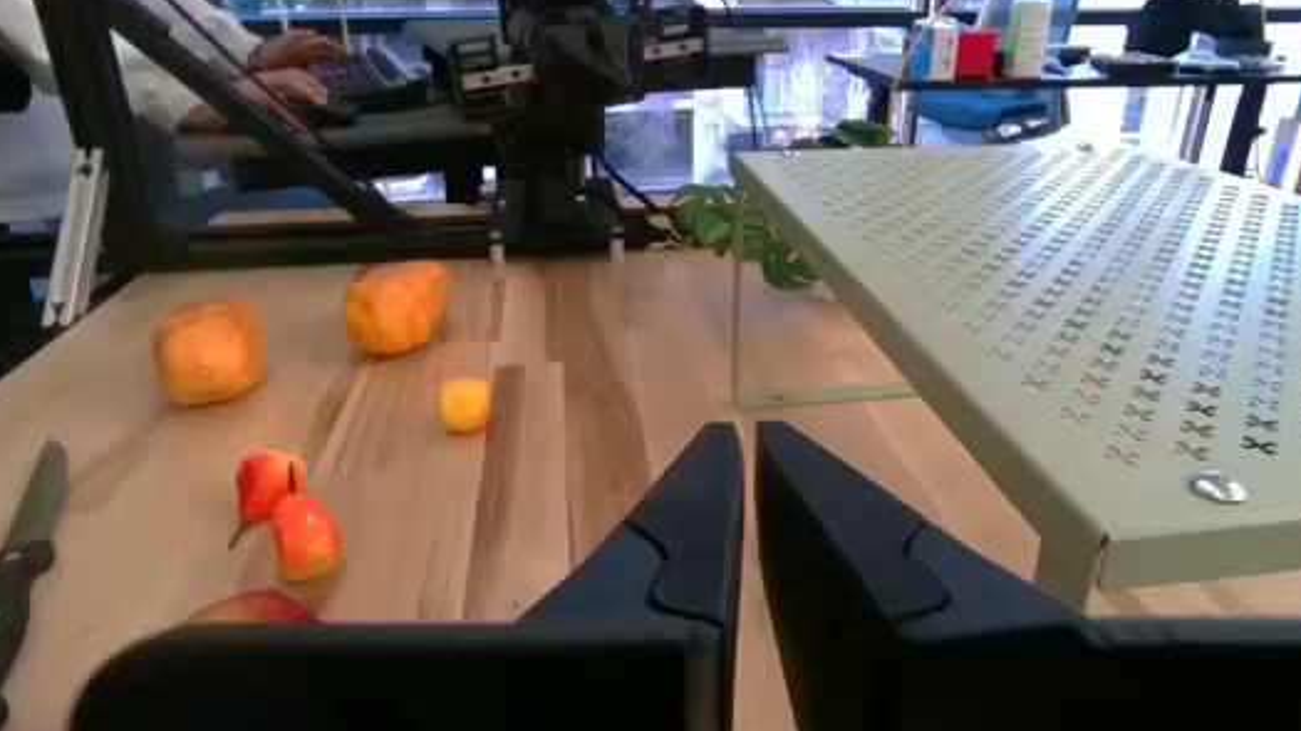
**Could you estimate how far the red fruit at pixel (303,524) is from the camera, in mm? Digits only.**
339

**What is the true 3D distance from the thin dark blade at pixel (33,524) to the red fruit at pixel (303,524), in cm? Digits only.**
14.7

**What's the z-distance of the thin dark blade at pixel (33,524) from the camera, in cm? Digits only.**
37.1

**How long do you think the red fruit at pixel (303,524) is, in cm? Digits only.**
3.7

